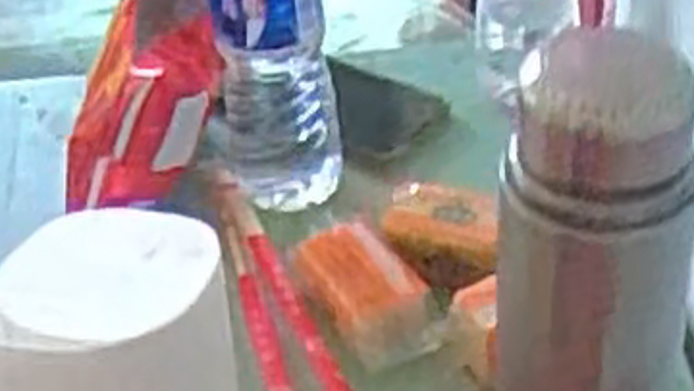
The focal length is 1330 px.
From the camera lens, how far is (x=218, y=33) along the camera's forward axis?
2.416 ft

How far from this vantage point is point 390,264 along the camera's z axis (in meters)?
0.699

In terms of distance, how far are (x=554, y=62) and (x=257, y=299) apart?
0.967 feet

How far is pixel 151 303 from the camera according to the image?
56.0 centimetres

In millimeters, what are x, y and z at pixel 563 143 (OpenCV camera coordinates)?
(79, -19, 480)

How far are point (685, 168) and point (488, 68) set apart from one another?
1.226 ft

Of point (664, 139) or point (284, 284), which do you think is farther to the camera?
point (284, 284)

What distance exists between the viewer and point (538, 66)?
502mm

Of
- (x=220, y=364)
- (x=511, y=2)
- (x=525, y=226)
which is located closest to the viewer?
(x=525, y=226)

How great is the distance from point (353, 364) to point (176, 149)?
0.513 ft

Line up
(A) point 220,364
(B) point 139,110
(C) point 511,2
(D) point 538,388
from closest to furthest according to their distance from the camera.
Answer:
(D) point 538,388, (A) point 220,364, (B) point 139,110, (C) point 511,2

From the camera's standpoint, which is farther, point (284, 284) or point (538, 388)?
point (284, 284)

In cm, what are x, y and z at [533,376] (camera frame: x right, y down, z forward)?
(7.9, 7.7, 56.4)

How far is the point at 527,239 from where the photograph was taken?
51.7 centimetres

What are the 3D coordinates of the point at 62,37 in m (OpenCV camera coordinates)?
(-0.271, -0.153, 1.312)

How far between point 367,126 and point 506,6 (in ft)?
0.569

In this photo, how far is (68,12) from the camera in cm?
131.0

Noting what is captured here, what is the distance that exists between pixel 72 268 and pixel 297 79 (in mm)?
221

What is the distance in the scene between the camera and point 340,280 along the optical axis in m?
0.710

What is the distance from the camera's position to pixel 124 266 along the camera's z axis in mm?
581

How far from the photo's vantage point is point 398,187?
0.724 metres

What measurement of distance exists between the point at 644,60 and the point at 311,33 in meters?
0.301

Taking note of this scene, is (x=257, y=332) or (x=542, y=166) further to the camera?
(x=257, y=332)
